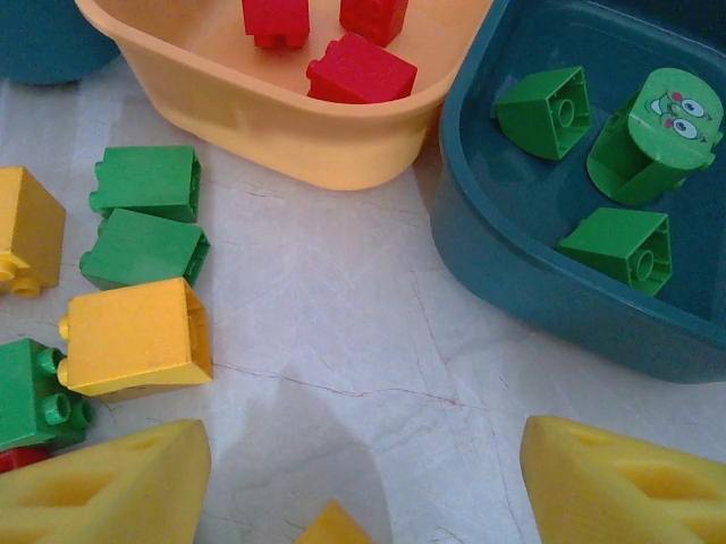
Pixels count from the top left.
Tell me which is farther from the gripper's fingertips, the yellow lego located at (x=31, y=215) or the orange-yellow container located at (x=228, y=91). The yellow lego
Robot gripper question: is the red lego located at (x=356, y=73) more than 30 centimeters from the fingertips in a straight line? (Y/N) N
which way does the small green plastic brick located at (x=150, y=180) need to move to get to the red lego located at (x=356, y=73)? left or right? Right
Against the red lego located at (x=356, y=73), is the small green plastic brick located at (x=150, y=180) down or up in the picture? Down
